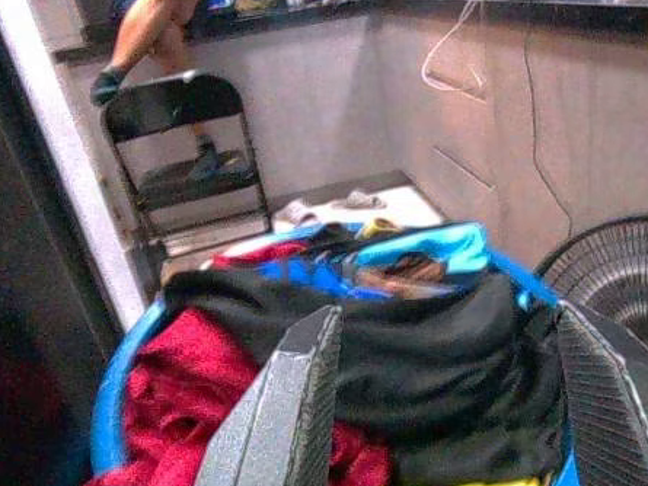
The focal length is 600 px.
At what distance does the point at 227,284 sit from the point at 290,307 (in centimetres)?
4.4

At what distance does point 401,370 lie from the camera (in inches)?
13.31

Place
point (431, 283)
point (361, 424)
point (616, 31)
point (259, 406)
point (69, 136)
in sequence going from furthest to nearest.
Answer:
point (69, 136) → point (616, 31) → point (431, 283) → point (361, 424) → point (259, 406)

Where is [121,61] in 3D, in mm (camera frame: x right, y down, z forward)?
(-546, -493, 1677)

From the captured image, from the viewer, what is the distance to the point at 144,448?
33.3cm

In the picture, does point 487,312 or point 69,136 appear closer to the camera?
point 487,312

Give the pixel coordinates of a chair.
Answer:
[172,143]

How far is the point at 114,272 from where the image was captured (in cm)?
125.7

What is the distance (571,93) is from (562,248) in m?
0.484

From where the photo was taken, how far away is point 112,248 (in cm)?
128.5

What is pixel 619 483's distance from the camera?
0.076 meters

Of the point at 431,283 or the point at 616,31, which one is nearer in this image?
the point at 431,283

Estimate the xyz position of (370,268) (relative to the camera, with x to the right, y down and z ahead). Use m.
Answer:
(0.035, 0.019, 0.441)

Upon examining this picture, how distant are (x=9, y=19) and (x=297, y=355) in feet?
3.742

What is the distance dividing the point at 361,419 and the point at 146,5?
1.626m

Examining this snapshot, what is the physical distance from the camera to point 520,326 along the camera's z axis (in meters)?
0.373

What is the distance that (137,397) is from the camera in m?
0.349

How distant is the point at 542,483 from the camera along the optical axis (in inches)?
12.40
